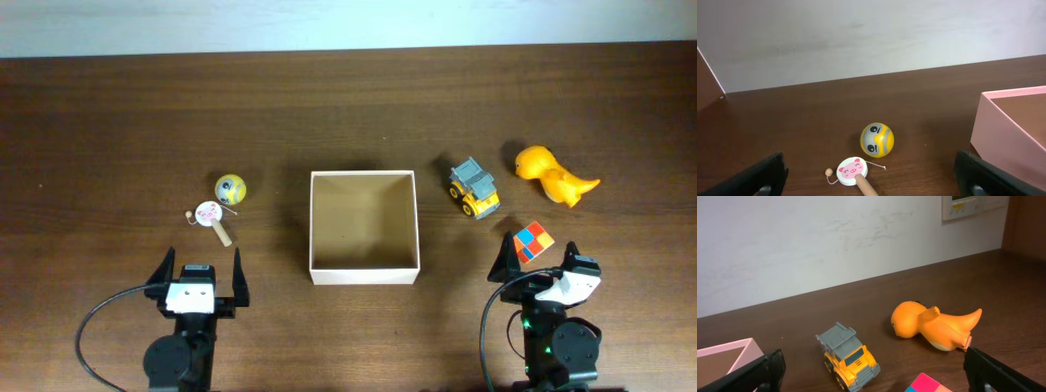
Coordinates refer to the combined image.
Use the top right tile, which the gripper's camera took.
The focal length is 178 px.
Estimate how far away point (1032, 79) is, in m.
0.471
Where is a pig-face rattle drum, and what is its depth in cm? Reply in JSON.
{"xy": [852, 169], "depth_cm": 28.4}
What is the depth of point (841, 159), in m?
0.318
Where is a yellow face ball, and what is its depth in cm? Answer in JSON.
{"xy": [877, 140], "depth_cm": 27.9}
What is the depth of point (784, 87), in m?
0.645
